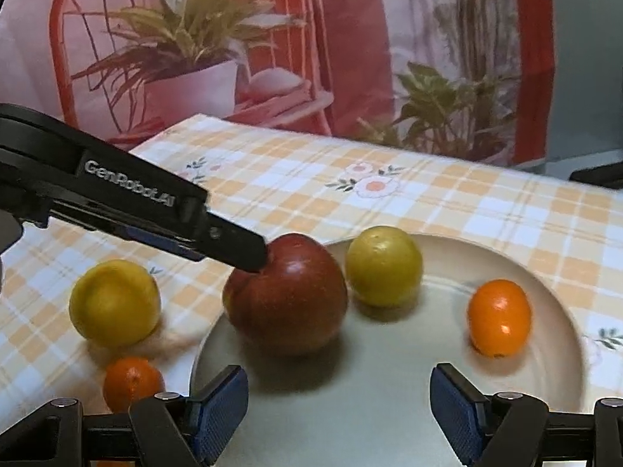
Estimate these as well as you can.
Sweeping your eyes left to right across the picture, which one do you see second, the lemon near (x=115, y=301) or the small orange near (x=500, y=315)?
the small orange
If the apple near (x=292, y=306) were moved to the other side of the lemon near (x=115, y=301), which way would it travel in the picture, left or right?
left
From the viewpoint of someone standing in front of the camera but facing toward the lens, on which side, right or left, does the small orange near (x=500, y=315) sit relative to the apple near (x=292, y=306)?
left
